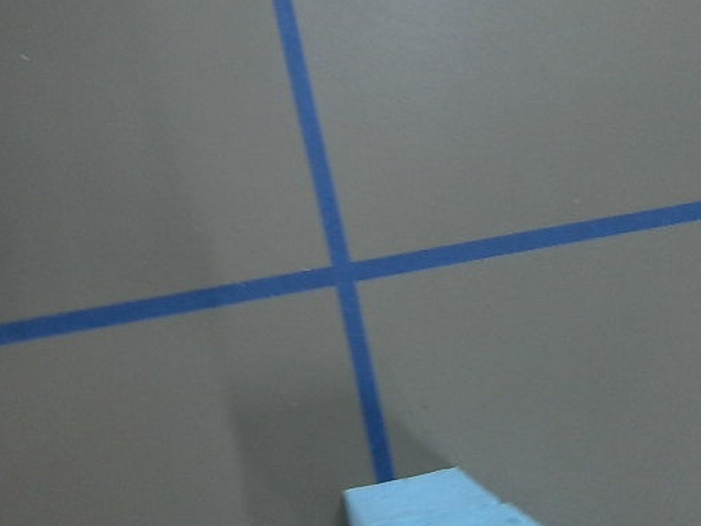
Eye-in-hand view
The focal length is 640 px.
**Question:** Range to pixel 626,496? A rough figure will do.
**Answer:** 34 cm

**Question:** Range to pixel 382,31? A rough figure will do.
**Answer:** 34 cm

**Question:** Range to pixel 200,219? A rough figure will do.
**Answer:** 32 cm

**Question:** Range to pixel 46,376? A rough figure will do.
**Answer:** 30 cm

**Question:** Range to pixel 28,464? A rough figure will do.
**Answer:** 30 cm

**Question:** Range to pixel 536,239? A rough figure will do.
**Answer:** 34 cm

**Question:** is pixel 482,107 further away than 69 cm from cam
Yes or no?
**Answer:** No

